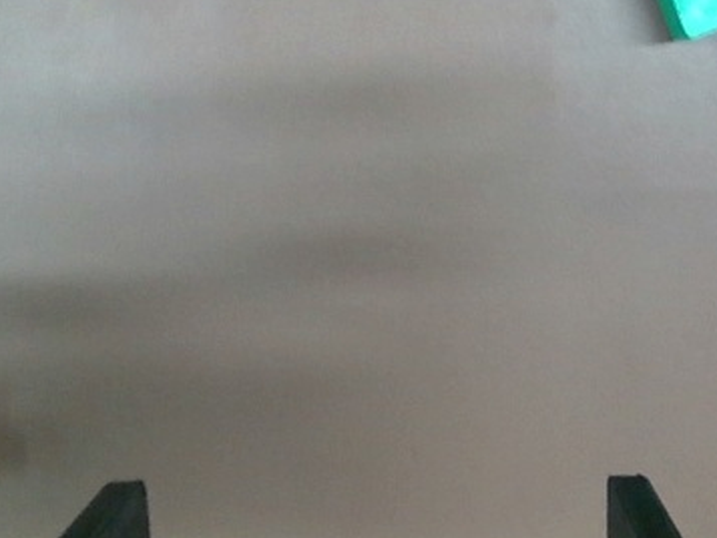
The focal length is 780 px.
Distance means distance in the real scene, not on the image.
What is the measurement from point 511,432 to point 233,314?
20.4 centimetres

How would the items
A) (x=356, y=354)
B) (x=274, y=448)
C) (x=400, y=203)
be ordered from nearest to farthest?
(x=400, y=203) → (x=356, y=354) → (x=274, y=448)

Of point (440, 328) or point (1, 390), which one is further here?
point (1, 390)

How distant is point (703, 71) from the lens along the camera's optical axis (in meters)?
0.431

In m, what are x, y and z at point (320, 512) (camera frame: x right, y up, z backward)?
(-0.026, -0.173, -0.574)

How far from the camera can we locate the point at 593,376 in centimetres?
49.9

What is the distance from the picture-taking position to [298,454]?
0.565 meters

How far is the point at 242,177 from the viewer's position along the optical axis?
51.7 cm

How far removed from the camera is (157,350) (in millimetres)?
568

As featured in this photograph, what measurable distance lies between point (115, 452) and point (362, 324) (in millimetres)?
218

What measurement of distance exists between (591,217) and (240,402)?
0.275 meters

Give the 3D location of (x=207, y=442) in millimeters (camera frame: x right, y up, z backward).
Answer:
(-106, -123, -579)

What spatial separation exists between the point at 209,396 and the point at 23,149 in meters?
0.214

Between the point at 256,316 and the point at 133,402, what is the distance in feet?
0.391

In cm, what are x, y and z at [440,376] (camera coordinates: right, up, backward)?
(5.6, -7.1, -52.3)

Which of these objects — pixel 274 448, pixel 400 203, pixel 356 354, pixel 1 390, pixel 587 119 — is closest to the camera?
pixel 587 119

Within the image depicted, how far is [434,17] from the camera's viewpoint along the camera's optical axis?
18.07 inches

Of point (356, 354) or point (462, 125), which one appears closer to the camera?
point (462, 125)

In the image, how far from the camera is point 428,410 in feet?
1.746

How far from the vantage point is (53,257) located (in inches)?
22.33

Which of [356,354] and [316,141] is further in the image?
[356,354]

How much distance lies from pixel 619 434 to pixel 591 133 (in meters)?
0.199

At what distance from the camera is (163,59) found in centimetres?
50.7
